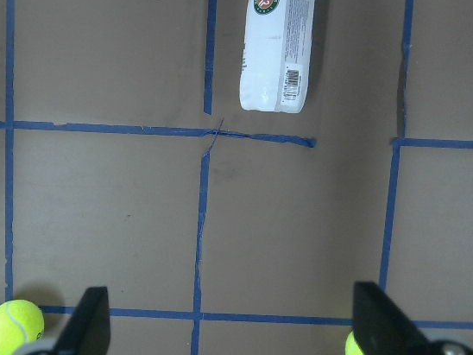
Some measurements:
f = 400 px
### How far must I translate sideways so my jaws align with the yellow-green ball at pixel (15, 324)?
Left by 22.7 cm

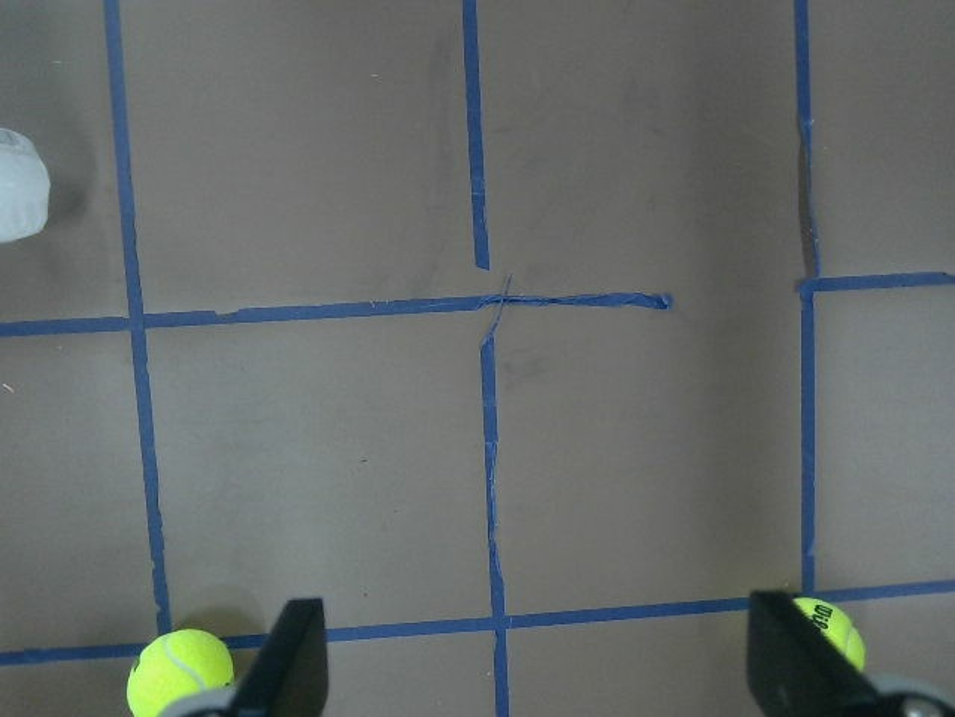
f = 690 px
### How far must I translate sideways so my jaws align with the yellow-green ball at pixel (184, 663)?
Left by 20.9 cm

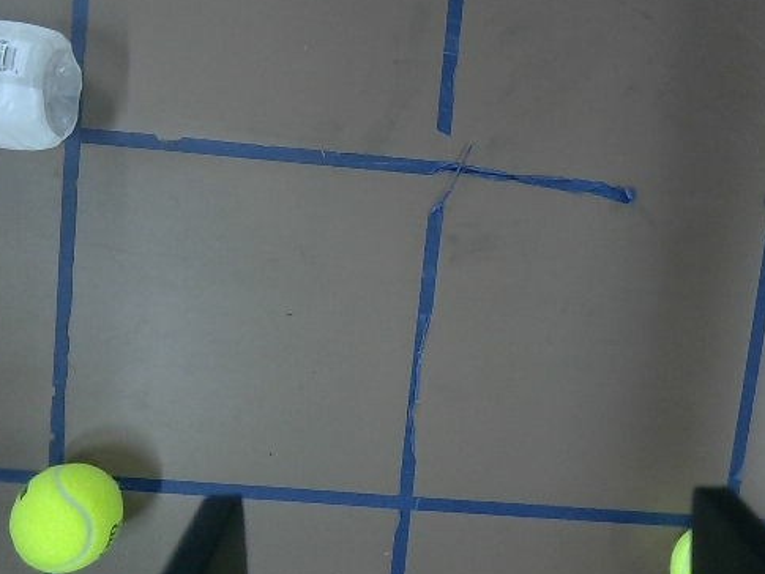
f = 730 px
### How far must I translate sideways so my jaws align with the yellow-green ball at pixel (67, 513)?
Left by 22.6 cm

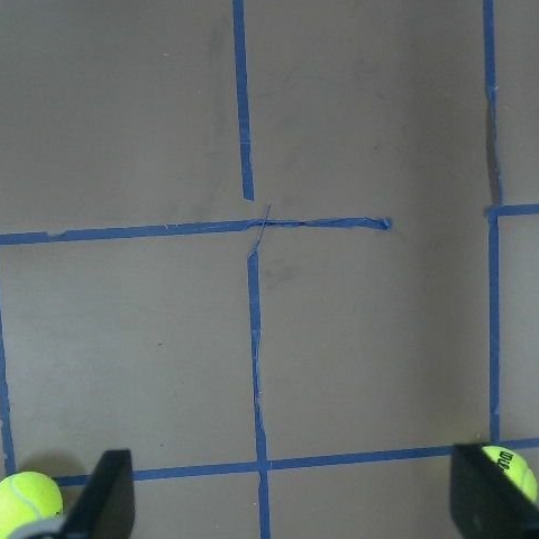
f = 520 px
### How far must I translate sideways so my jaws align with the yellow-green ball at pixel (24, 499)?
Left by 21.1 cm

